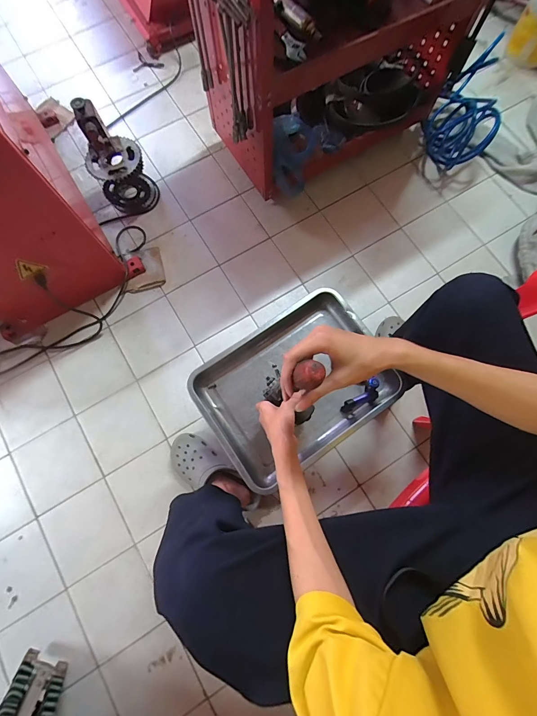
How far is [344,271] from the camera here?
106.8cm

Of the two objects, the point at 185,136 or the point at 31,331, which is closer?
the point at 31,331

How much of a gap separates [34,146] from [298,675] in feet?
4.141

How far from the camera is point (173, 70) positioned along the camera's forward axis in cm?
129.4

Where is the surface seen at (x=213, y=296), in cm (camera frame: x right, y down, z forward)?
(-18.0, -20.0, 104.7)

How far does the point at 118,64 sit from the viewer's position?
133.7cm

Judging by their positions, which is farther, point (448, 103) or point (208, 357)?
point (448, 103)

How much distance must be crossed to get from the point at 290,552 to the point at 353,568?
0.097 meters

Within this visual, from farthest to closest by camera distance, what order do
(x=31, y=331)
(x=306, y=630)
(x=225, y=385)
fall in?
(x=31, y=331), (x=225, y=385), (x=306, y=630)

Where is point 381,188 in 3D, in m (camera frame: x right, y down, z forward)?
(0.411, -0.619, 1.170)

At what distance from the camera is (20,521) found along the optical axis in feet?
2.933

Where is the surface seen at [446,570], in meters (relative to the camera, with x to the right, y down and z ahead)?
(0.219, 0.261, 0.394)

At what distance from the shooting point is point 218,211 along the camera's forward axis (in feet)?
3.703

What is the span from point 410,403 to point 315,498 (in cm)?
39.0

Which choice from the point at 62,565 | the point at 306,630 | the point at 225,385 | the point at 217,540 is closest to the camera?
the point at 306,630

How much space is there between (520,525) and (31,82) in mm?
2044

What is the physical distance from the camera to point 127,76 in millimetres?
1331

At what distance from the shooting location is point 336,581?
1.213 ft

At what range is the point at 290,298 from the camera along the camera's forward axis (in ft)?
3.446

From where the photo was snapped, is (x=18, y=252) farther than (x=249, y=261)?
No

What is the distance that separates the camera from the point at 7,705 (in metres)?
0.673

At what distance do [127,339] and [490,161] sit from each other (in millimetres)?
1434

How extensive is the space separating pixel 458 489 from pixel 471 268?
938 mm
